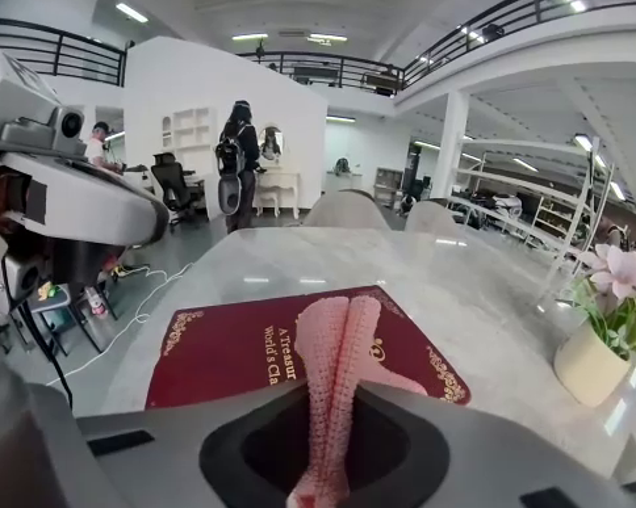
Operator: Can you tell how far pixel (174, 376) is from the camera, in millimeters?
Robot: Approximately 108 millimeters
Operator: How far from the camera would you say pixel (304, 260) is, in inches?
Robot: Approximately 14.8 inches
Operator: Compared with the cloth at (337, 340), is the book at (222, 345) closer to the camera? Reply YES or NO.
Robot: NO
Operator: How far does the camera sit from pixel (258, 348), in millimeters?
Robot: Approximately 139 millimeters
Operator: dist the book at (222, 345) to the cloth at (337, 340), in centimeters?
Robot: Approximately 10.4 centimeters
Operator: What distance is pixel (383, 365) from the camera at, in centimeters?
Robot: Approximately 12.7 centimeters
